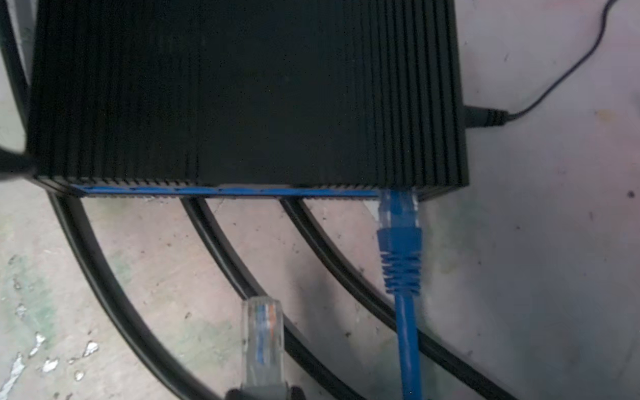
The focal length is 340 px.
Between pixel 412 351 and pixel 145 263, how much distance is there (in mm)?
102

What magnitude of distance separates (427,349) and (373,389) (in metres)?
0.024

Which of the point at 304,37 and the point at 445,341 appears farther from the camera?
the point at 445,341

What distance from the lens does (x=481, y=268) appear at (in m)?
0.151

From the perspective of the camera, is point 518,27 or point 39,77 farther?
point 518,27

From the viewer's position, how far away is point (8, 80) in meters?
0.124

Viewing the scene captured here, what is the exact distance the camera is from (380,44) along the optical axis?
12.3cm

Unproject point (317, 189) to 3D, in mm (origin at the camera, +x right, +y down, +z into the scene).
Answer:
(-2, -3, 119)

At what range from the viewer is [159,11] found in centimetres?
10.7

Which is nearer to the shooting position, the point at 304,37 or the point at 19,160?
the point at 19,160

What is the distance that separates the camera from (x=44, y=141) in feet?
0.297

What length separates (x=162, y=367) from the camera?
0.116 meters

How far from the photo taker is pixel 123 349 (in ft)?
0.387

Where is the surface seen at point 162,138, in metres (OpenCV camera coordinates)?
(-0.050, -0.018, 0.103)

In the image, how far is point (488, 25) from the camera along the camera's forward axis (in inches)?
6.70

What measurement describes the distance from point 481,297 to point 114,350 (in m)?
0.144

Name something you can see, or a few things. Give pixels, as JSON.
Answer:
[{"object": "clear plug", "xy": [261, 344]}, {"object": "blue cable", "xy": [399, 228]}]

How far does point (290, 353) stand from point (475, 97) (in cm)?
12.7
